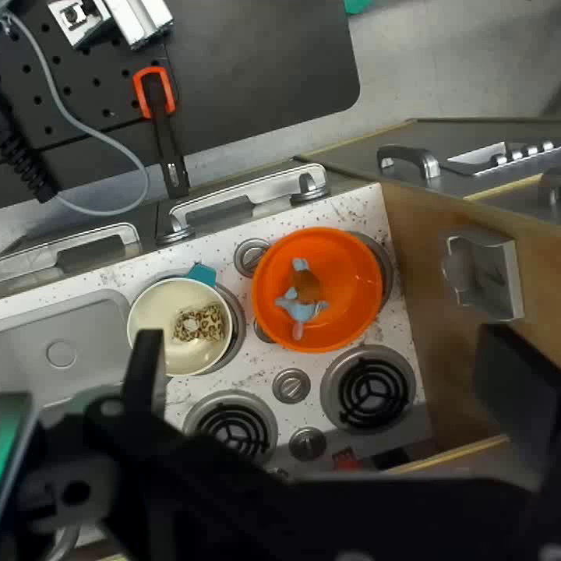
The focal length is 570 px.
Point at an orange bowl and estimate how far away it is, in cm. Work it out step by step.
Pixel: (358, 281)
Edges: (251, 290), (386, 290)
Size in the image = 386 − 251 = 135 px
Actual size ≈ 15.9 cm
Depth = focal length × actual size / size in the image = 570 × 15.9 / 135 = 67.1 cm
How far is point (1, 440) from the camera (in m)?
0.10
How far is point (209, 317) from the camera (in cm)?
71.8
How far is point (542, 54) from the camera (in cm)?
122.9
